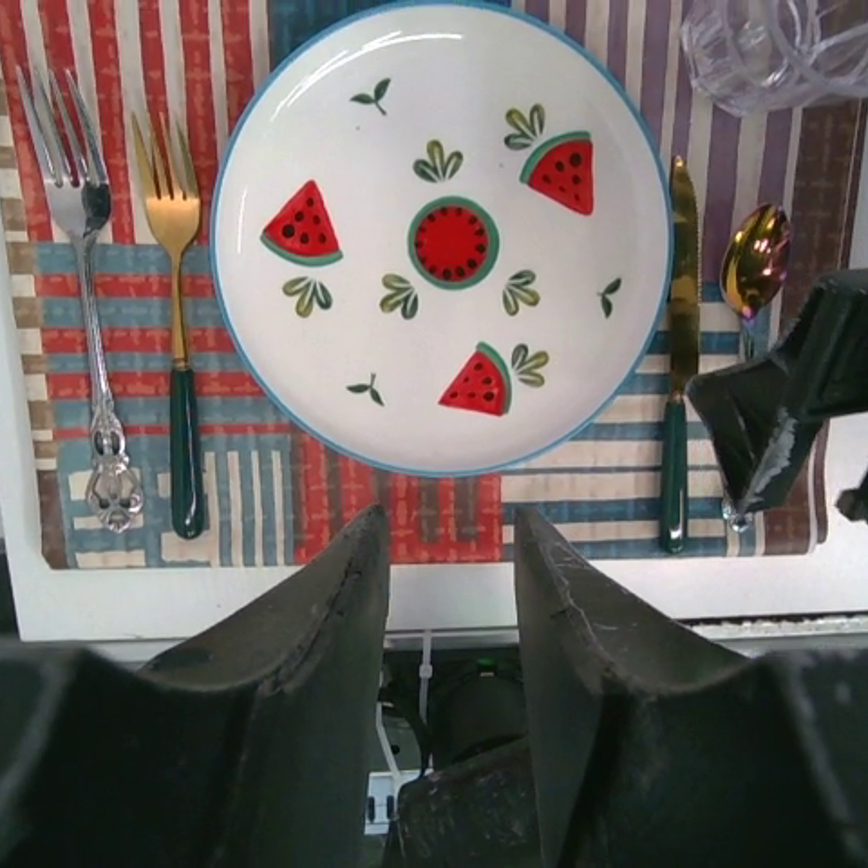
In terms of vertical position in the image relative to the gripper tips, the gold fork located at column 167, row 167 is further up.
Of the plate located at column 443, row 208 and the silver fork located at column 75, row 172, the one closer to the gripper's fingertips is the plate.
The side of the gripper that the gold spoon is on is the right.
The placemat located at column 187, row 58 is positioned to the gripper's left.
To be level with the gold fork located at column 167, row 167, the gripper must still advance 21.1 cm.
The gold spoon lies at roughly 33.6 cm from the camera.
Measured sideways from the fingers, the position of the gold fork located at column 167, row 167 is 12.7 cm to the left.
